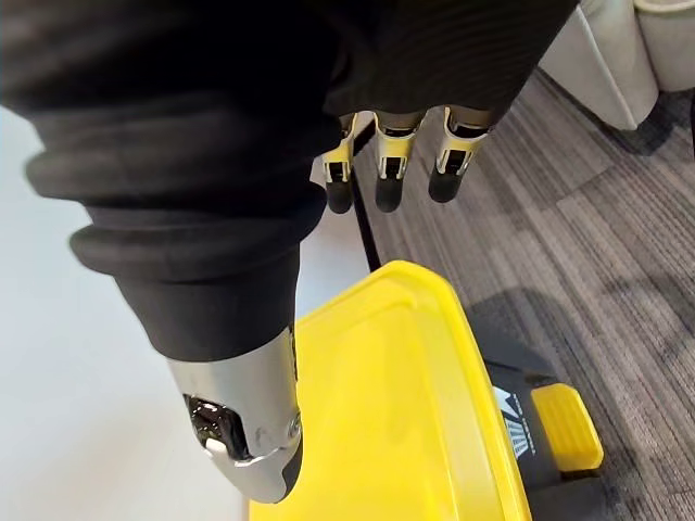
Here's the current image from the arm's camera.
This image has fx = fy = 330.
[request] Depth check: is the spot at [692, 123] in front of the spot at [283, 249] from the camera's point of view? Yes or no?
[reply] No.
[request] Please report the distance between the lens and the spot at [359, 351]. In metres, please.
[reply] 0.309 m.
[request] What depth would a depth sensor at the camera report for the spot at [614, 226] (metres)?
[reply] 0.536 m.
